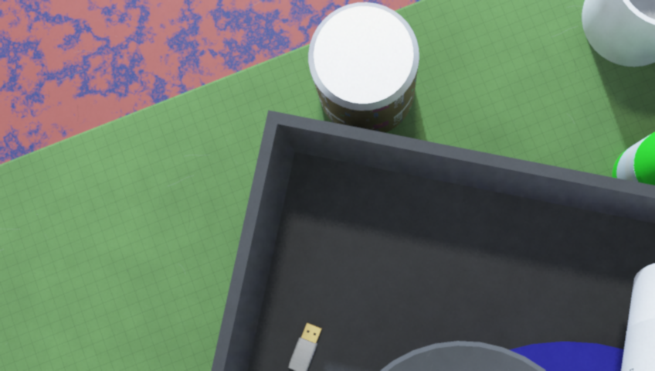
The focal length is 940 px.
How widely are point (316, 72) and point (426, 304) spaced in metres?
0.201

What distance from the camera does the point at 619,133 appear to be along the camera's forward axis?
71.6 centimetres

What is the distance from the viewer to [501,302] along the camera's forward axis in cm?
70.3

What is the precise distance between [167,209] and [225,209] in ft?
0.151

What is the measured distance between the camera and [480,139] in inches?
28.43

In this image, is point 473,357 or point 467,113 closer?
point 473,357

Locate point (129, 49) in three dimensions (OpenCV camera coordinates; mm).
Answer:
(-351, -240, 1663)

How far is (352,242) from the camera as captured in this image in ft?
2.346

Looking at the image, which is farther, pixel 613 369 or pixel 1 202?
pixel 1 202

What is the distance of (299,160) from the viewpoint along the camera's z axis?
72.5 centimetres

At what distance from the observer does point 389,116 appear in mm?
665

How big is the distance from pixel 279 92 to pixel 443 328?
0.221 meters

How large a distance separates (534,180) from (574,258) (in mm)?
112

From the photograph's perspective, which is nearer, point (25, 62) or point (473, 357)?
point (473, 357)

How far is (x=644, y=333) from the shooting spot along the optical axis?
58.4 centimetres

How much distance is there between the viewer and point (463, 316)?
0.703 meters

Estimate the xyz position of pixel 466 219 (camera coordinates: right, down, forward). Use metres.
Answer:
(0.105, 0.025, 0.712)
